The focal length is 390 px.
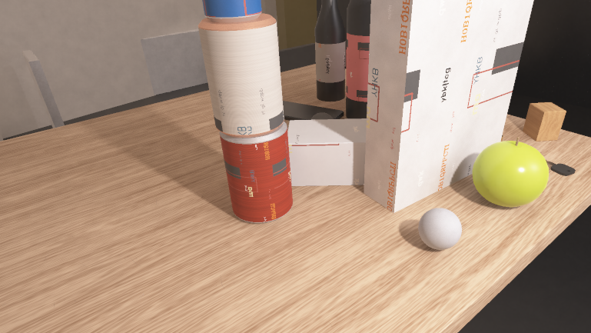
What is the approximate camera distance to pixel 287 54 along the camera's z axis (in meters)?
2.594

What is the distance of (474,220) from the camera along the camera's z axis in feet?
1.417

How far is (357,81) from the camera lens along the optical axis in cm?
66.1

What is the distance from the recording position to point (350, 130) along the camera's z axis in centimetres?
51.3

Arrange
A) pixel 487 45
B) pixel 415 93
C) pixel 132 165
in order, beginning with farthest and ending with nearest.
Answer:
pixel 132 165 → pixel 487 45 → pixel 415 93

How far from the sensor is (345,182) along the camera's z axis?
0.510 m

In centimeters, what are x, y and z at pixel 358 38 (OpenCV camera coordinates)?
(10.3, -20.8, 62.6)

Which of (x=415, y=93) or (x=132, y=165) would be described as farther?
(x=132, y=165)

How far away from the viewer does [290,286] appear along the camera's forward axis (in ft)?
1.194

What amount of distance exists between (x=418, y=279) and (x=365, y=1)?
436mm

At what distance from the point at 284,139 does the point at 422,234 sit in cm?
17.4

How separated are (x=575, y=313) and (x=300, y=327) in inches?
52.12

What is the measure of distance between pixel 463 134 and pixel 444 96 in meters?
0.075

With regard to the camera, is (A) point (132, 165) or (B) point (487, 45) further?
(A) point (132, 165)

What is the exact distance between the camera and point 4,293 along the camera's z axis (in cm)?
38.2

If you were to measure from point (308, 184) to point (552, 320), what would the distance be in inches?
45.82

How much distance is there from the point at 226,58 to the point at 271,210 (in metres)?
0.174

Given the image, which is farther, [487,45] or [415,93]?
[487,45]

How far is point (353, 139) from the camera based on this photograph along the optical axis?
48.8 cm

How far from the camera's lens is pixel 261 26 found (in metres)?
0.352

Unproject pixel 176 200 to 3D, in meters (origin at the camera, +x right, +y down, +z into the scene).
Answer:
(-0.154, 0.044, 0.506)

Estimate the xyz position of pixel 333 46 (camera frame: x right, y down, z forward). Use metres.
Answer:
(0.074, -0.230, 0.742)

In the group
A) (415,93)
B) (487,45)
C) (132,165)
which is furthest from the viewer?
(132,165)
